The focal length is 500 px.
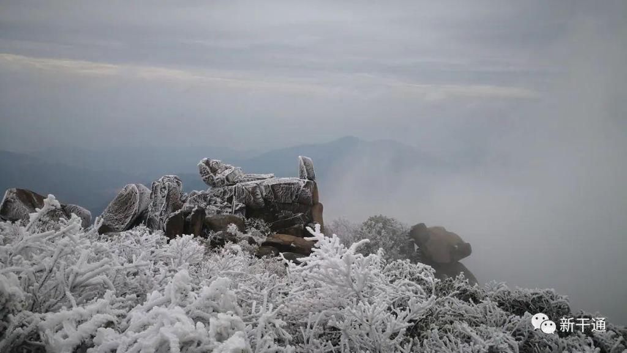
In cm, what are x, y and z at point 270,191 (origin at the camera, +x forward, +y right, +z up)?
(1041, -91, -32)

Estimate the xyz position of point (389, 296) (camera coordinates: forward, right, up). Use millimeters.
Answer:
(2600, 397, -630)

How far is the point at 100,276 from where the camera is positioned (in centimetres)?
195

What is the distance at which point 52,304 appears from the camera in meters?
1.83

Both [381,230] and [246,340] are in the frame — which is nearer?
[246,340]

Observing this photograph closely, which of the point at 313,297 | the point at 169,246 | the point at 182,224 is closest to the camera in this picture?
the point at 313,297

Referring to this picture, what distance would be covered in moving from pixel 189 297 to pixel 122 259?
0.87m

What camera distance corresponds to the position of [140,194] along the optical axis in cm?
995

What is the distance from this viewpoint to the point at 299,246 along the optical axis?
391 inches

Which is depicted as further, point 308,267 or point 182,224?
point 182,224

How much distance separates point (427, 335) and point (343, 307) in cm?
54

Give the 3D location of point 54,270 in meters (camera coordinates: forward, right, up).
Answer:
(1.95, -1.02, -0.37)

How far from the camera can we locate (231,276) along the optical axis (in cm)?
301

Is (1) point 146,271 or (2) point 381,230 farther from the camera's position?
(2) point 381,230

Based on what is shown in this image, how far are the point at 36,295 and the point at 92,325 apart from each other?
37 centimetres

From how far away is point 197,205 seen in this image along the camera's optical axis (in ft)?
33.1

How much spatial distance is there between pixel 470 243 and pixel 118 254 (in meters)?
11.7

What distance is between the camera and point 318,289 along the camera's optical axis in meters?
2.55

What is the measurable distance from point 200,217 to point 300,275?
7.58 meters

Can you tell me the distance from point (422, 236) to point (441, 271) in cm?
104

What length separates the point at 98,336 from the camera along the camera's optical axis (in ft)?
5.23

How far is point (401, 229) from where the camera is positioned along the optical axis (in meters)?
13.3

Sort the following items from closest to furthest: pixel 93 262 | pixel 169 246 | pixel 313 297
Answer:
pixel 93 262 < pixel 313 297 < pixel 169 246
